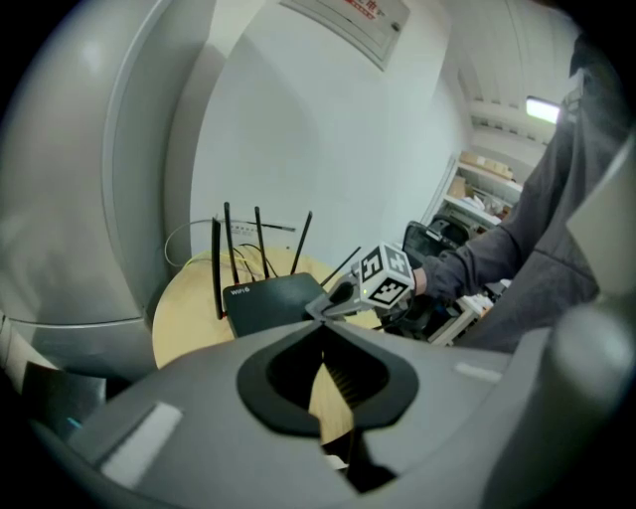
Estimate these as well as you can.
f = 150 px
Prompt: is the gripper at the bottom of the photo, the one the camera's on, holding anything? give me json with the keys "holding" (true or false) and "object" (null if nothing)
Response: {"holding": false, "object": null}

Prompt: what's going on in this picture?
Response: a fisheye view over a gripper shows a black router with several antennas on a round table by a white wall, with someone in dark clothes reaching in from the right holding a device with a black and white marker cube.

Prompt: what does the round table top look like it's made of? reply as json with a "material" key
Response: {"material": "wood"}

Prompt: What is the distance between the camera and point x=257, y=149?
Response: roughly 39.8 cm

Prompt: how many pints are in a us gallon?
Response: there are 8 pints in a us gallon.

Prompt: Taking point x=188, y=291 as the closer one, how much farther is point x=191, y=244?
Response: roughly 17.6 cm

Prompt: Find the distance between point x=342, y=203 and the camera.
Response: roughly 67.9 cm

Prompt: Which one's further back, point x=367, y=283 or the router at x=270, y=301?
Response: the router at x=270, y=301

